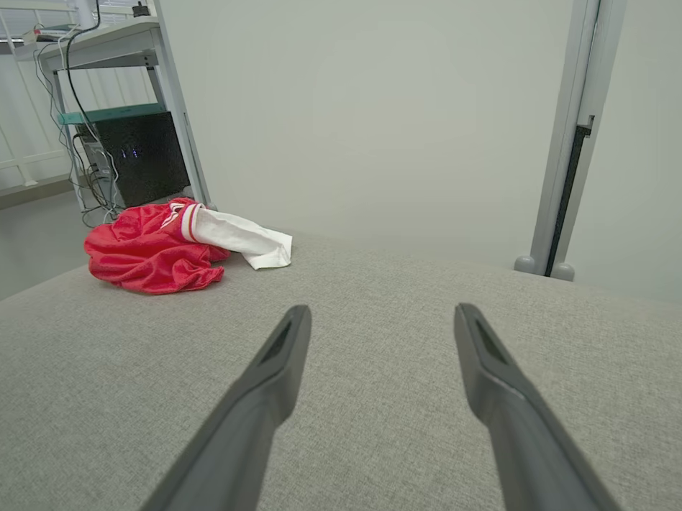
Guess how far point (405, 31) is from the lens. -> Roughly 26.3 inches
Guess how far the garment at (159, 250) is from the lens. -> Roughly 16.3 inches
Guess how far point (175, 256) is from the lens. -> Roughly 15.9 inches
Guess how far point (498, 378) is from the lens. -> Roughly 3.0 inches
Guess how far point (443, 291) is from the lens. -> Roughly 14.0 inches
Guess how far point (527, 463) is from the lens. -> Roughly 2.4 inches
